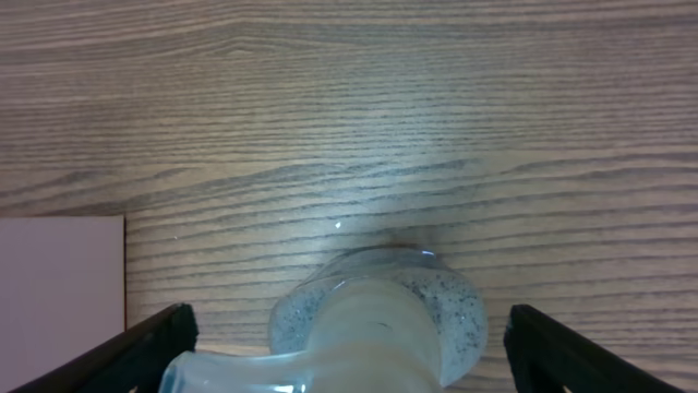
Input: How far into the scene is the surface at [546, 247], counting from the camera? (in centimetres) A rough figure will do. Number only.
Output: 22
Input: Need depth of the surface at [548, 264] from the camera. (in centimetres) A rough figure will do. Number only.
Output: 21
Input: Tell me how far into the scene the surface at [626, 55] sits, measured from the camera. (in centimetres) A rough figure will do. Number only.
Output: 22
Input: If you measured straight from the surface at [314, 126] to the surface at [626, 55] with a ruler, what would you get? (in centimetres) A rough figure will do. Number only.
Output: 20
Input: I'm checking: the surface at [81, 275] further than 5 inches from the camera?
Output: Yes.
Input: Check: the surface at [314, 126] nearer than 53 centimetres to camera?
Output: Yes.
